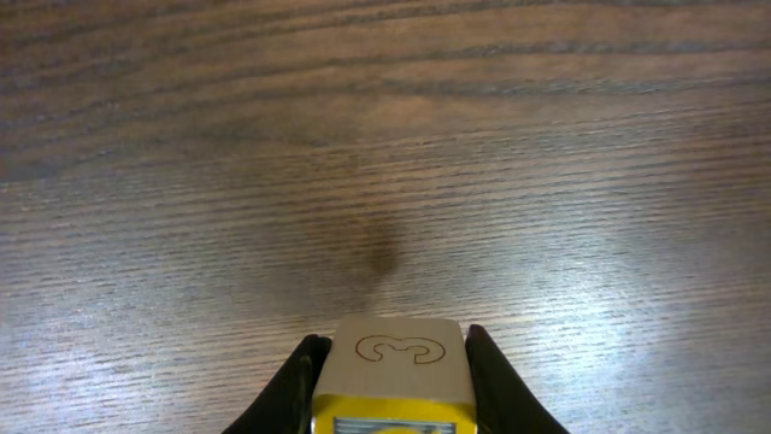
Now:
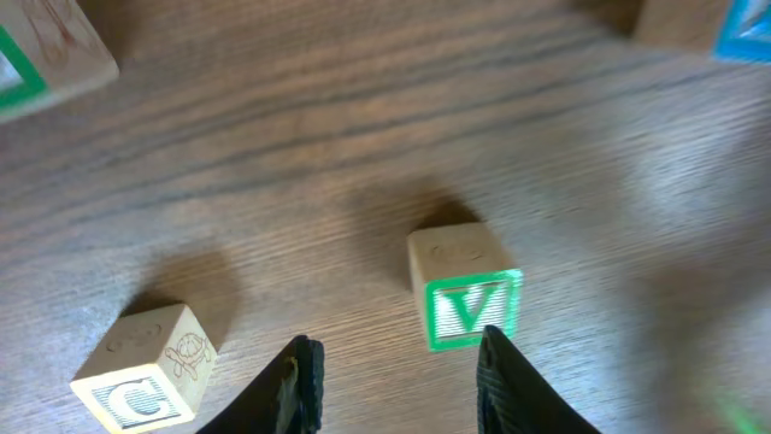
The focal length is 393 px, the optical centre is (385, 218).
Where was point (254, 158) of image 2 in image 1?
[512, 81]
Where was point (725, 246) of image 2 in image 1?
out of view
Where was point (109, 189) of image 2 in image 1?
[325, 87]
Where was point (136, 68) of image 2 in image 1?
out of view
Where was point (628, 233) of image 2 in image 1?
out of view
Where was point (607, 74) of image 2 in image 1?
out of view
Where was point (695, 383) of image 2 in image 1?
out of view
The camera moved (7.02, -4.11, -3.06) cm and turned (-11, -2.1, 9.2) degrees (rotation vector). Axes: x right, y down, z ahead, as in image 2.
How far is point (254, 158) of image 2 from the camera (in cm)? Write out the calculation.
In image 1: (512, 81)
Lens distortion: small
With the camera's turn undone = (512, 81) rotated by (11, 2.1, -9.2) degrees = (509, -36)
Disparity in x = 509 - 254 = 255 px
Pixels from centre = 509 - 385 = 124 px
Depth = (focal length · move right - pixels from centre · move ahead) / disparity = (393 · 7.02 - 124 · (-3.06)) / 255 = (2758.86 - (-379.44)) / 255 = 3138.3 / 255 = 12.3 cm
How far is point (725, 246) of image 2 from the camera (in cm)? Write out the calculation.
In image 1: out of view, so can't triangulate
Estimated depth ≈ 15.5 cm
